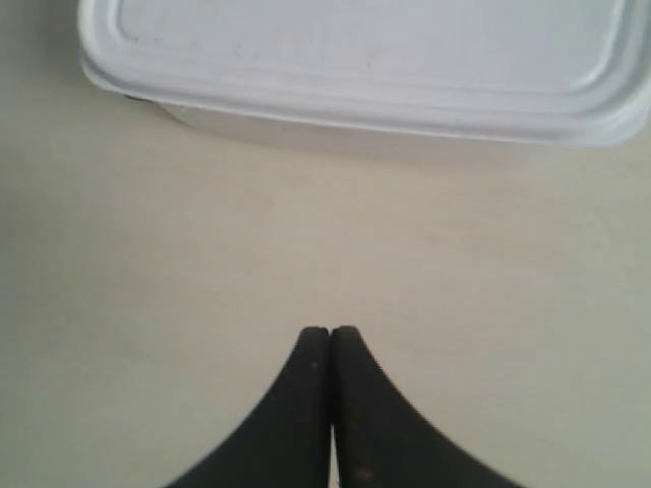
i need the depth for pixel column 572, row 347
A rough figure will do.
0.19 m
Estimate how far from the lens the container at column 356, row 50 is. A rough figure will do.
0.15 m
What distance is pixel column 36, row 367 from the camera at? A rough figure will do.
0.22 m
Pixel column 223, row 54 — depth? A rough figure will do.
0.16 m
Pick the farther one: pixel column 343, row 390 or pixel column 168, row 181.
pixel column 168, row 181
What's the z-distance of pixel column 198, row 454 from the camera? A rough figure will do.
0.21 m
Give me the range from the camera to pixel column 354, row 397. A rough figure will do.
0.08 m
